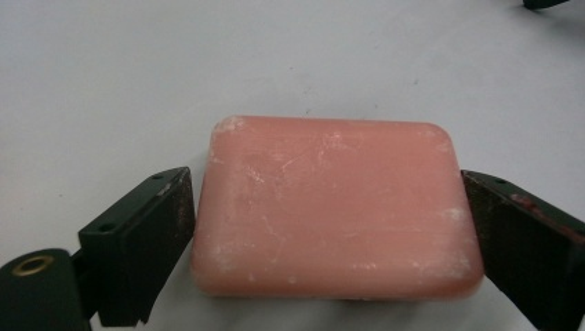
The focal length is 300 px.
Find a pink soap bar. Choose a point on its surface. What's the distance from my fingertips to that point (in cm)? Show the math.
Where the fingertips would meet: pixel (318, 185), depth ≈ 11.4 cm
Pink soap bar: pixel (334, 219), depth ≈ 7.0 cm
Forward = object depth - fingertip depth = 7.0 - 11.4 = -4.4 cm
Right of the fingertips ≈ 0.0 cm
Down from the fingertips ≈ 0.5 cm
Total distance = √(forward² + right² + down²) = √((-4.4)² + 0.0² + 0.5²) = 4.4 cm
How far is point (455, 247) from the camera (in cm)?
6.9
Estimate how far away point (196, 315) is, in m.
0.093
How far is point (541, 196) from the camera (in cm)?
11.4
